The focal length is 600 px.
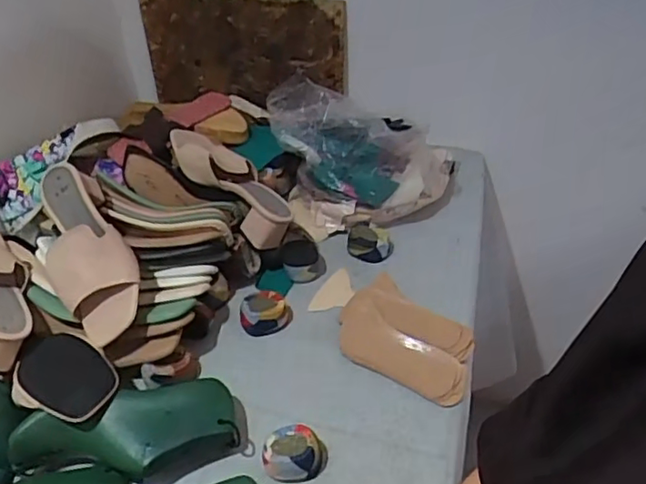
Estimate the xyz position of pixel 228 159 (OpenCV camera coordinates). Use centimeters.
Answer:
(-13.2, -11.5, 84.1)

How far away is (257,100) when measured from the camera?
107.0 centimetres

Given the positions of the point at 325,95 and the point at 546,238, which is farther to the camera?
the point at 546,238

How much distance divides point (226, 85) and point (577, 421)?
92.4 centimetres

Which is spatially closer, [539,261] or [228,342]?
[228,342]

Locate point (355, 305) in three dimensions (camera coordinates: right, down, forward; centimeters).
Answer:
(4.3, 8.4, 79.8)

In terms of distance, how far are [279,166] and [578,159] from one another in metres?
0.485

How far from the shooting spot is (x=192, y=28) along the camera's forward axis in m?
0.940

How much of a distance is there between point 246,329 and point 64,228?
0.831ft

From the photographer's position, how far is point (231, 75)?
3.438 feet

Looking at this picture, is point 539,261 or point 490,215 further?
point 539,261

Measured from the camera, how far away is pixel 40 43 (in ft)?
3.459

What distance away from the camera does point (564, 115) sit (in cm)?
91.0

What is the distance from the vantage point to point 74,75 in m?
1.114

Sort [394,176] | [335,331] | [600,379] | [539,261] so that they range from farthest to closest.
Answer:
[539,261] > [394,176] > [335,331] > [600,379]

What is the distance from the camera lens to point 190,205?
2.692 feet

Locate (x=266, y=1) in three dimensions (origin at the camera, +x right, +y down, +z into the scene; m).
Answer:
(-0.080, -0.338, 0.841)

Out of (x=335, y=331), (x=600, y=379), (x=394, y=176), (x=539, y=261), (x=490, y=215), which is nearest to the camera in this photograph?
(x=600, y=379)

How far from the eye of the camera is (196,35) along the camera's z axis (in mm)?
955

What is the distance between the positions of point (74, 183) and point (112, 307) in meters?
0.160

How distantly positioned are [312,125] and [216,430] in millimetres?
452

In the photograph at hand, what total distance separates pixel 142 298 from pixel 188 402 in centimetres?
18.2

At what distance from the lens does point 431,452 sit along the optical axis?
64.4 cm
